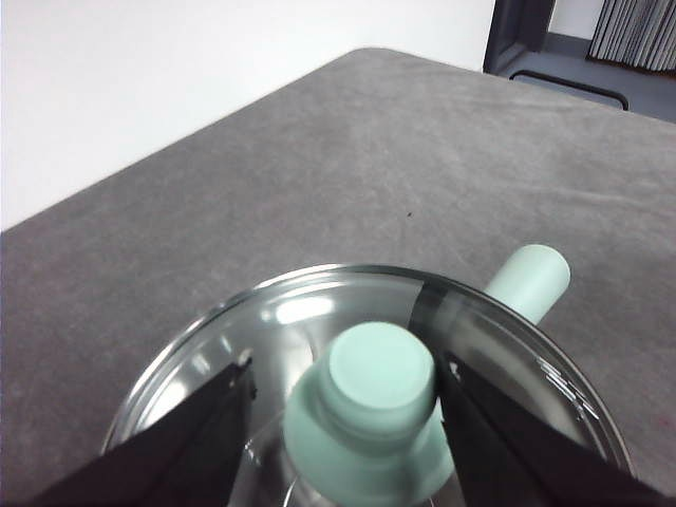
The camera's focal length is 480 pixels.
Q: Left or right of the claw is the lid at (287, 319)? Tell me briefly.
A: The answer is left.
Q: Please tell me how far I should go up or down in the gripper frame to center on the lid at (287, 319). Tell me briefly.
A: You'd move 2.3 cm down.
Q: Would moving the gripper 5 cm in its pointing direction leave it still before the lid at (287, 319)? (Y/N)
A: Y.
